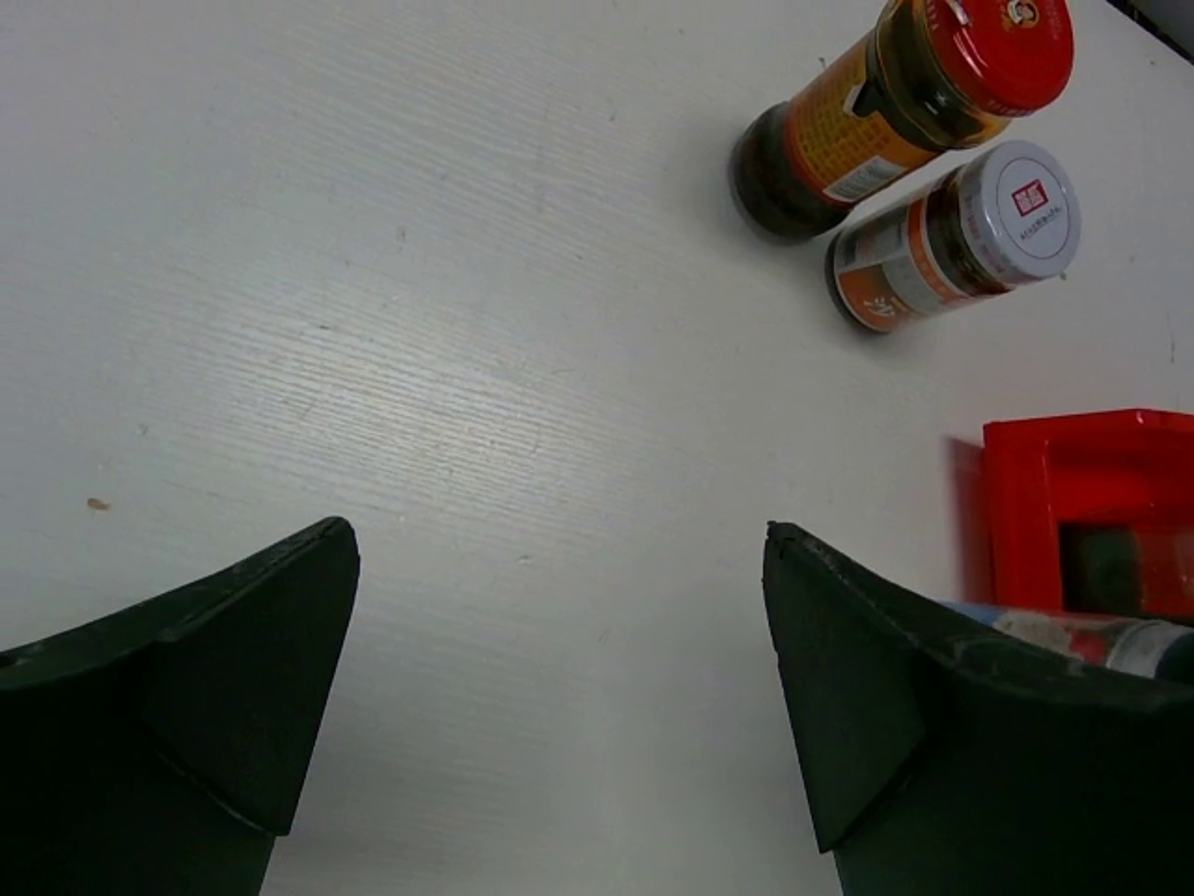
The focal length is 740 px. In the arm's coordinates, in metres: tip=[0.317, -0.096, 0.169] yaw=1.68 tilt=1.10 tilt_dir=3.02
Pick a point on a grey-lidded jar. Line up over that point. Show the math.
Grey-lidded jar: pixel (956, 234)
Spot straight below the gripper: (411, 556)
Offset right in the image ≈ 0.208 m
Offset up in the image ≈ 0.137 m
Image right, in the arm's axes = (cos(yaw), sin(yaw)) = (cos(1.68), sin(1.68)) = (-0.109, 0.994)
Image up, in the arm's axes = (-sin(yaw), cos(yaw)) = (-0.994, -0.109)
Move = offset right · image right + offset up · image up = 0.208 · (-0.109, 0.994) + 0.137 · (-0.994, -0.109) = (-0.159, 0.192) m
Goal = tip + move = (0.317, -0.096) + (-0.159, 0.192) = (0.158, 0.096) m
Distance to move = √((-0.159)² + 0.192²) = 0.249 m
Lined up before the move (within 0.02 m)? 0.249 ≥ 0.02, so no
